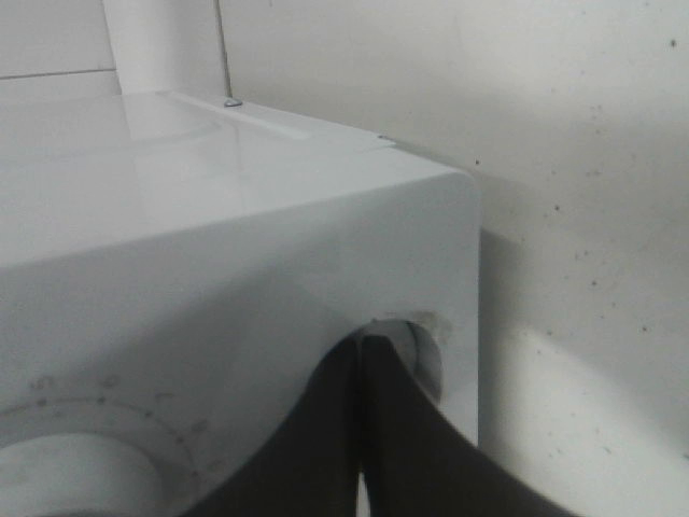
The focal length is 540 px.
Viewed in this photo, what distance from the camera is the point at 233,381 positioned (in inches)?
3.79

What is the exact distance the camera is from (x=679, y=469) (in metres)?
0.101

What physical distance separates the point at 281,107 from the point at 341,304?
17.6 centimetres

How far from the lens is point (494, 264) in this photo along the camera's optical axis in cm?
13.9

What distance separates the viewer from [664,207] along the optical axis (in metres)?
0.096

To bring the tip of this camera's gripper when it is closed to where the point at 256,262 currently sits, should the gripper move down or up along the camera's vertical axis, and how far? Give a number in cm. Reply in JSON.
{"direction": "up", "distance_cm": 2.7}

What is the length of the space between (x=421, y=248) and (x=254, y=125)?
0.110 m

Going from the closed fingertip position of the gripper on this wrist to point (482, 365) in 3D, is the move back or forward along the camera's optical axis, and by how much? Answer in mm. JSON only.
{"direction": "forward", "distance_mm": 30}

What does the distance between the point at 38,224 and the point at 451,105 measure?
0.102 m

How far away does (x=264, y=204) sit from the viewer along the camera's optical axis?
9.9 cm

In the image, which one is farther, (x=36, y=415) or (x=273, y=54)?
(x=273, y=54)

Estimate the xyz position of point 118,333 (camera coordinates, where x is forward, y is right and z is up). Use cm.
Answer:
(8.6, -3.6, -1.5)

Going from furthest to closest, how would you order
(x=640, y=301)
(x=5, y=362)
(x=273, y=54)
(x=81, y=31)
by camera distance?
(x=81, y=31), (x=273, y=54), (x=640, y=301), (x=5, y=362)

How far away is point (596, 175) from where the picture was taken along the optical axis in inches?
4.23

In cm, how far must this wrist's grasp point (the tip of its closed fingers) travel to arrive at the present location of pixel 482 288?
4.8

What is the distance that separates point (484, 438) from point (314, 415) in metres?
0.091

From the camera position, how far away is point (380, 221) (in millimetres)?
103

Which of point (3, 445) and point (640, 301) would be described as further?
point (640, 301)

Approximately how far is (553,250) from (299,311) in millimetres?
60

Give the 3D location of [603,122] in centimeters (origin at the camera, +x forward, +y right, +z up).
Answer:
(10.4, 5.0, 2.2)

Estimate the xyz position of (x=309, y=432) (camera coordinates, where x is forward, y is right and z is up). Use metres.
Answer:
(0.078, -0.005, -0.028)

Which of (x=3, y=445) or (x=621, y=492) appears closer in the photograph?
(x=3, y=445)

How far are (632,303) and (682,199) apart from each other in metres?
0.023

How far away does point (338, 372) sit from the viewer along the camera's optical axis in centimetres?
9.7

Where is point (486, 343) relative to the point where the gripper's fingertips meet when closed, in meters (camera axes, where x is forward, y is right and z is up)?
(0.027, 0.039, 0.003)

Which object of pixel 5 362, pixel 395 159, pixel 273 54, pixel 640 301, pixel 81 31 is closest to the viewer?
pixel 5 362

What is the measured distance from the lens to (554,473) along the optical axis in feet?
0.434
